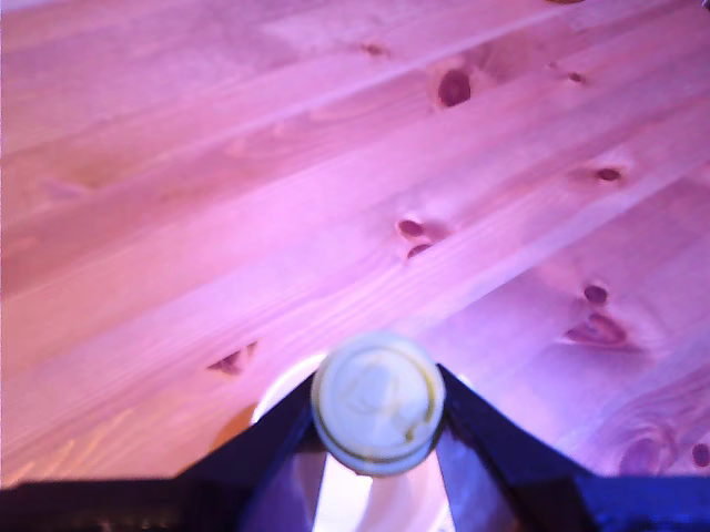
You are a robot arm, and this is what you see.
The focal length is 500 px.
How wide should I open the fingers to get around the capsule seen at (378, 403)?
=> Approx. 2.7 centimetres
